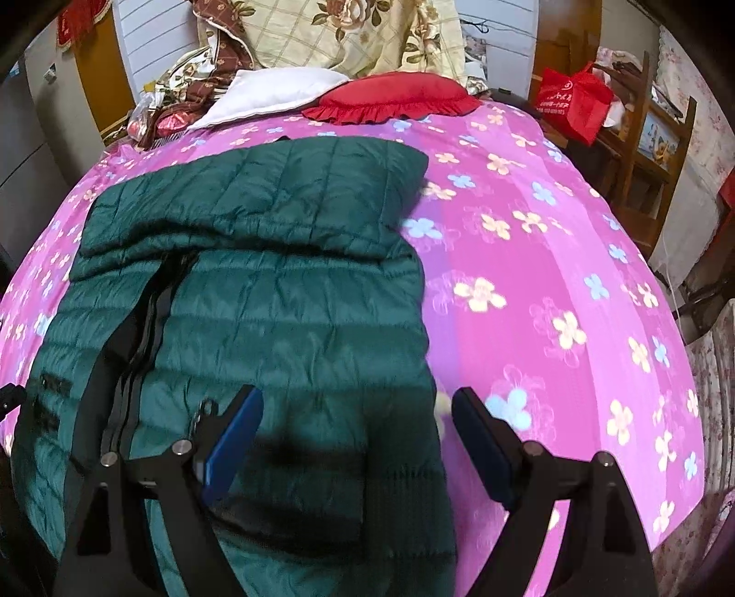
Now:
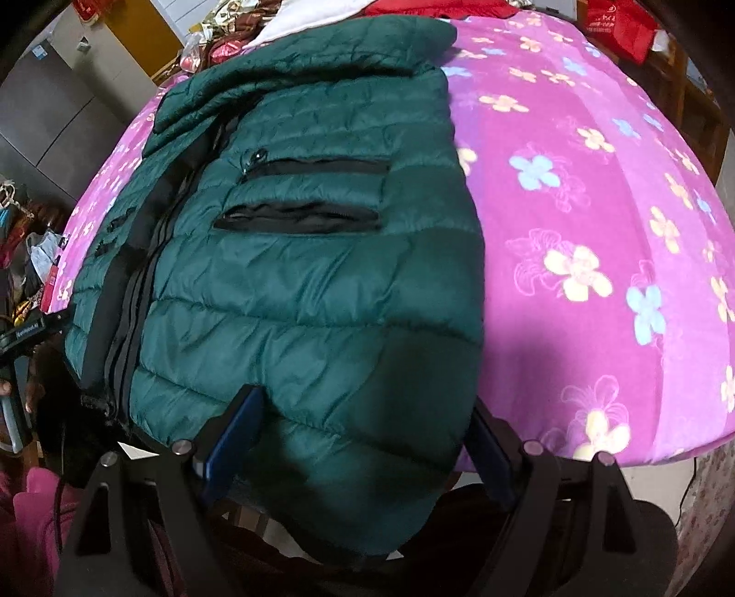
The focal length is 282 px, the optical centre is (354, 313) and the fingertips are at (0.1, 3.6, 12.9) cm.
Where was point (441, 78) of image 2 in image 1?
[418, 276]
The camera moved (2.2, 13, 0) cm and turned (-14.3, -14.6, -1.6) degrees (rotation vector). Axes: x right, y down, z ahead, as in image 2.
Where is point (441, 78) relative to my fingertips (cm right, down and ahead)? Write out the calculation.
In image 1: (418, 276)
Lens distortion: too large to triangulate
Depth ≈ 17.3 cm
Right of the camera ≈ 7.5 cm
Down from the camera ≈ -20.5 cm
Offset = (right, down, depth) - fingertips = (7.5, -20.5, 17.3) - (0.1, 3.6, 12.9) = (7.4, -24.1, 4.4) cm
Between the fingers? no
